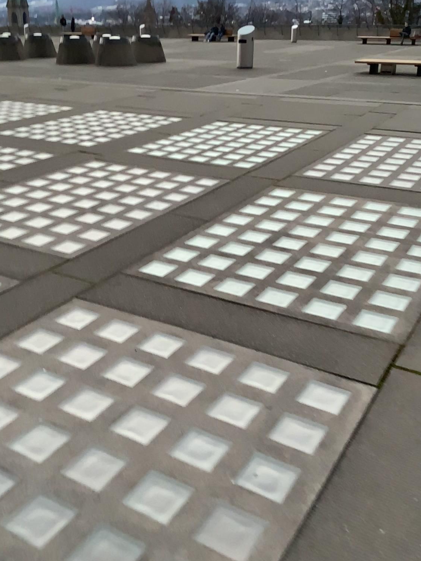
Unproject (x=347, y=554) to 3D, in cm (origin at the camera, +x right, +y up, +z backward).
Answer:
(40, -80, -174)

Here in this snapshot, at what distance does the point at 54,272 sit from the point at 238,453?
1.90 meters

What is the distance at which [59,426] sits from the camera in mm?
2265

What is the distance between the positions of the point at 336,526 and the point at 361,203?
331cm

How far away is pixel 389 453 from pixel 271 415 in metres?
0.46

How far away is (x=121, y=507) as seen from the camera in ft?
6.23

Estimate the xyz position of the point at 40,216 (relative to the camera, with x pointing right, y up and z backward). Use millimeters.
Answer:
(-1294, 484, -4453)

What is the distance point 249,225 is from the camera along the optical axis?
170 inches

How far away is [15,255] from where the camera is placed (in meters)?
3.80

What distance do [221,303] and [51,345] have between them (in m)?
0.94

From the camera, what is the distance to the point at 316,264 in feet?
12.2

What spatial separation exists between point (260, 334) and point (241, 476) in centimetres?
99

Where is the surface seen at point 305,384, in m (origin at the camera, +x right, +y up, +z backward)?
(0.41, -0.45, -2.56)

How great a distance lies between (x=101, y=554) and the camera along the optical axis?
1730mm

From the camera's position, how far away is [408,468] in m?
2.08

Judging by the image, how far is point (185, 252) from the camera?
3866mm

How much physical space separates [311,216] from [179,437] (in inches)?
104

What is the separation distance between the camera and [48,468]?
205 cm
